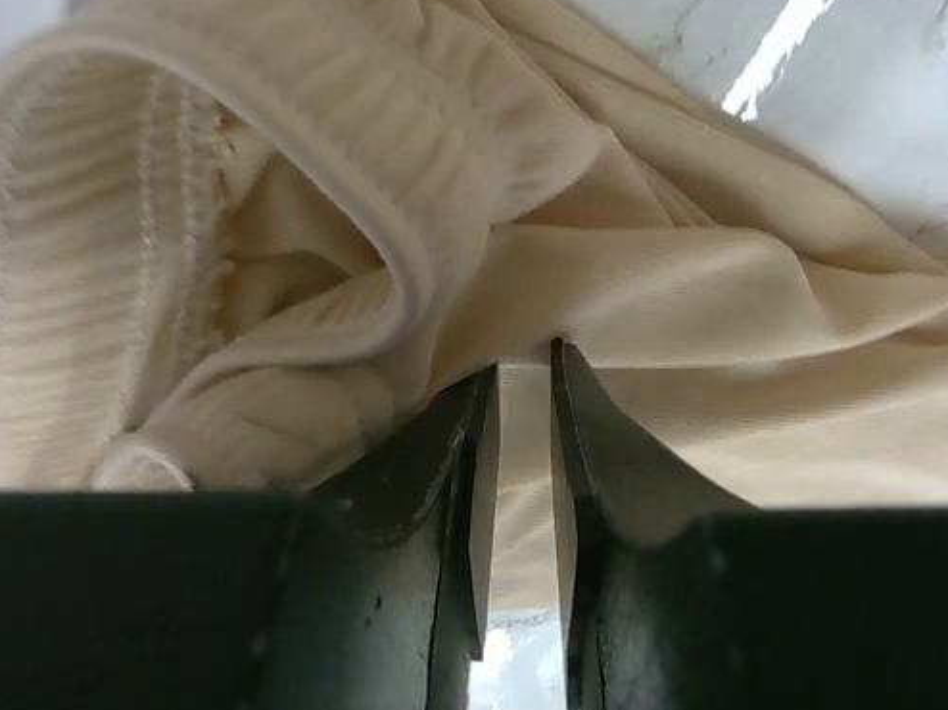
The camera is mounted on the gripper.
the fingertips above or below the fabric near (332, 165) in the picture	below
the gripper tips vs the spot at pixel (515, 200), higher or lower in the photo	lower
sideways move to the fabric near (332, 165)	23 millimetres to the left
